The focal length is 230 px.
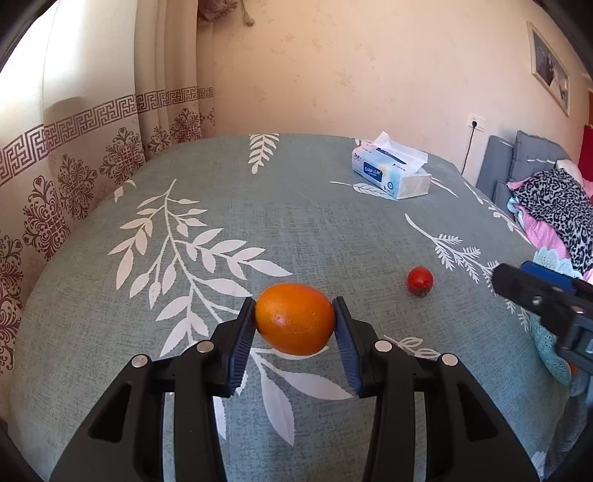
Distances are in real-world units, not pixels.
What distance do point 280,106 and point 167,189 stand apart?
2.736ft

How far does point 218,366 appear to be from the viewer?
0.228ft

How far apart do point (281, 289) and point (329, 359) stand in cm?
8.1

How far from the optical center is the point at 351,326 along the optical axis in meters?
0.092

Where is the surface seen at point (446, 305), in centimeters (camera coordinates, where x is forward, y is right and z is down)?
(18.4, 15.1, 6.0)

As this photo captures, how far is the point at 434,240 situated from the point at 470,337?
14.2 cm

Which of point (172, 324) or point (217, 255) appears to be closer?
point (172, 324)

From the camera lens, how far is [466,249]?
0.816 feet

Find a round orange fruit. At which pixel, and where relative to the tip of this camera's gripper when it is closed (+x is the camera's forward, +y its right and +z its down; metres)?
(295, 318), offset (-0.033, 0.001, -0.002)

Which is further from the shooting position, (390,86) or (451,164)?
(390,86)

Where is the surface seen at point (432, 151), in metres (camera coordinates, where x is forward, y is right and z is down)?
(1.081, 0.815, -0.551)

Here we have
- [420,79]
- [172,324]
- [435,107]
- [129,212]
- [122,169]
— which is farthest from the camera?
[435,107]

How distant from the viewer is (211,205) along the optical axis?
0.947 feet

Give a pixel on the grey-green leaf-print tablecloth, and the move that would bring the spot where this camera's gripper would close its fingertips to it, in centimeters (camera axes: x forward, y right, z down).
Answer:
(259, 208), offset (15.9, -4.3, -8.2)

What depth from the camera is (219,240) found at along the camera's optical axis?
240mm

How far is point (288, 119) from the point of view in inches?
38.22

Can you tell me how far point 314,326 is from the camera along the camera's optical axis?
0.098 m

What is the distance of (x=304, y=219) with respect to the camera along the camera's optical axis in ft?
0.906
